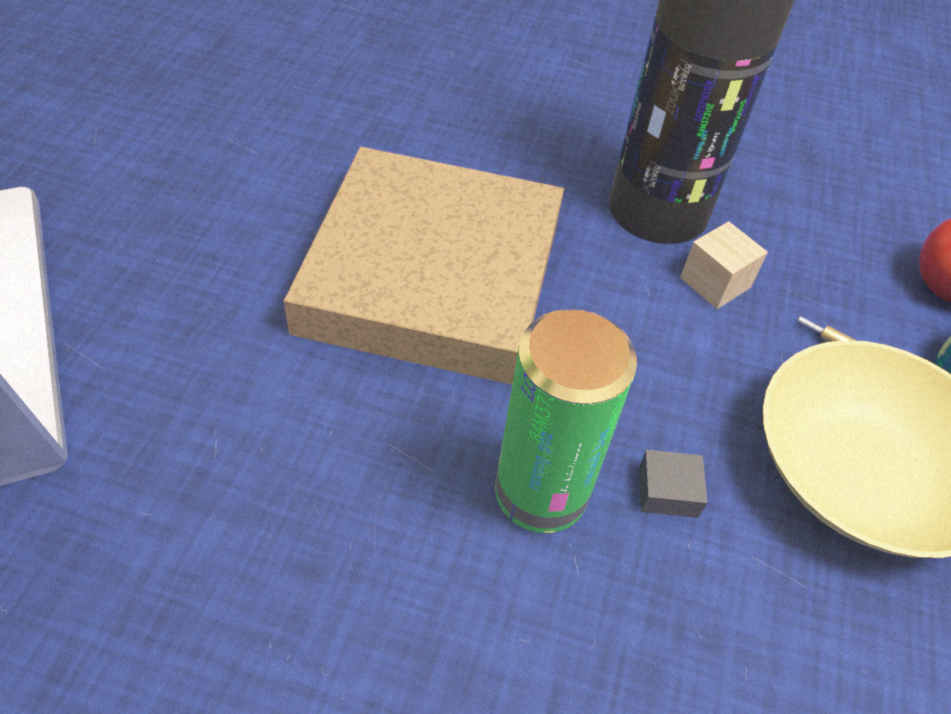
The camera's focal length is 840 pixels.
nearer of the spot at pixel (23,672) and the bowl seen at (866,443)	the spot at pixel (23,672)
nearer of the block seen at (672,483) and the spot at pixel (745,196)	the block seen at (672,483)
nearer of the spot at pixel (123,352) and the spot at pixel (561,470)	the spot at pixel (561,470)
nearer of the box seen at (427,264) and the spot at pixel (283,537)	the spot at pixel (283,537)
nearer of the spot at pixel (707,76) and the spot at pixel (647,214)	the spot at pixel (707,76)
real distance the box seen at (427,264) to the spot at pixel (647,214)	17 centimetres
est. distance the bowl seen at (866,443) to the spot at pixel (745,196)	23 centimetres
